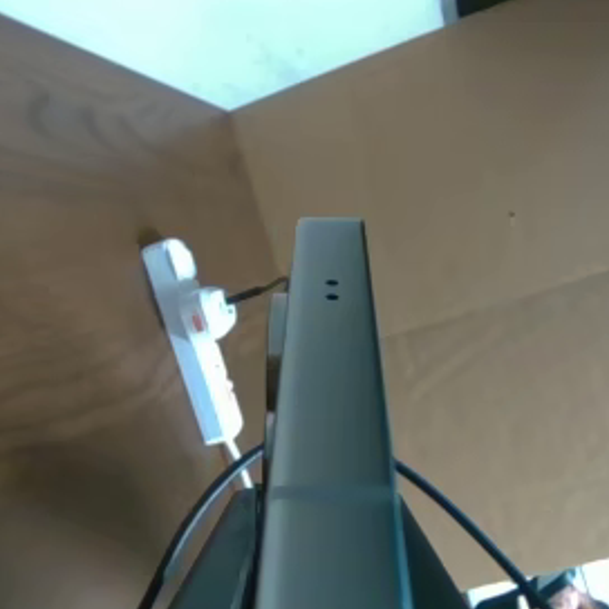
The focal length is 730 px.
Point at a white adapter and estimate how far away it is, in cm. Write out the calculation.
Pixel: (198, 314)
Edge pixels: (173, 241), (238, 430)
Size in the image = sqrt((238 - 173)**2 + (430 - 241)**2) = 200 px
Physical size ~ 20.0 cm
Depth = focal length * physical size / size in the image = 730 * 20.0 / 200 = 73.0 cm
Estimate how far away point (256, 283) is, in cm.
102.4
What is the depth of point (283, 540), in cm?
7.6
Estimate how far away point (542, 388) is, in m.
1.044
